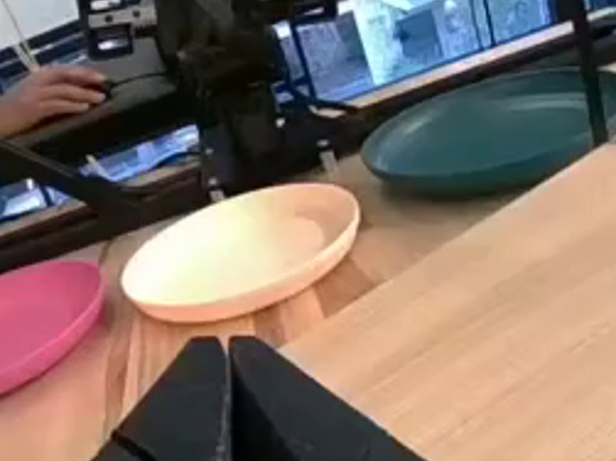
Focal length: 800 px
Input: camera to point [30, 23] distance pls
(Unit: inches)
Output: 126.2 in
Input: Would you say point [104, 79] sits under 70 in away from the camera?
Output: Yes
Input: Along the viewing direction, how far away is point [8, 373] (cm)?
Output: 51.7 cm
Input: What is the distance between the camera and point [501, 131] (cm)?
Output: 68.9 cm
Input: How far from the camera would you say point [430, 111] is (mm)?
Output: 737 mm
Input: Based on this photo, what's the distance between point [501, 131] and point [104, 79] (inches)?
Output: 24.4 in
